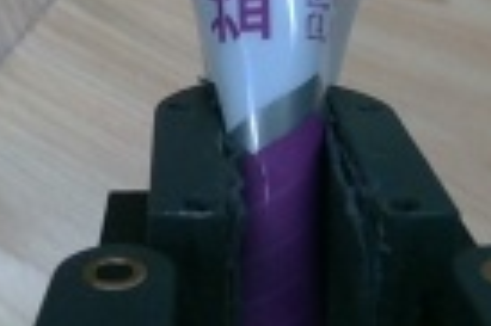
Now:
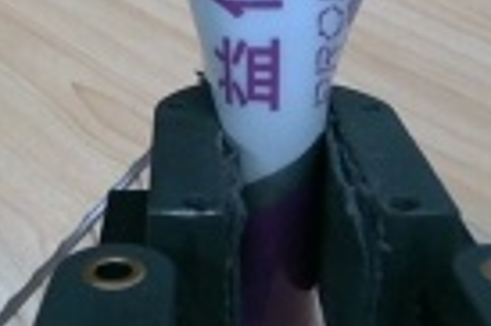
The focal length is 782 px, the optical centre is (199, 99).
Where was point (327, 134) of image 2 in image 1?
on the gripper
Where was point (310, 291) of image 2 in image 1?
moved
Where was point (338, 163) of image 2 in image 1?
on the gripper
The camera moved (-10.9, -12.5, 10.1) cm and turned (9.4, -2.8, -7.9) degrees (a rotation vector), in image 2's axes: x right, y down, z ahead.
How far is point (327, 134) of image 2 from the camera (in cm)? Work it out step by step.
Same point in image 1: it moves with the camera, so can't triangulate
Depth by eye ≈ 9.2 cm
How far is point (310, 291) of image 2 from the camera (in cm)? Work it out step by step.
Same point in image 1: it moved, so can't triangulate
Depth by eye ≈ 9.4 cm
